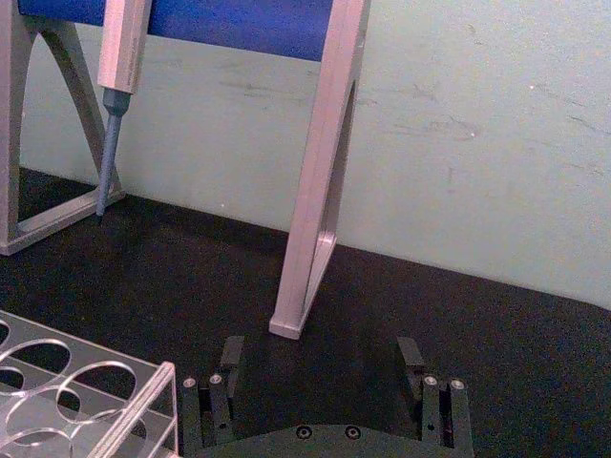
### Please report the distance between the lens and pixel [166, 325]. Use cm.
About 29.9cm.

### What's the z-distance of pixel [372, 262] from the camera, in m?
About 0.423m.

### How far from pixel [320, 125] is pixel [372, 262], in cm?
About 20.5cm.

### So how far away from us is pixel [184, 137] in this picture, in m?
About 0.452m.

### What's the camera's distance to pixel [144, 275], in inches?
About 13.8in.

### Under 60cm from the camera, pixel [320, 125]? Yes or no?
Yes.

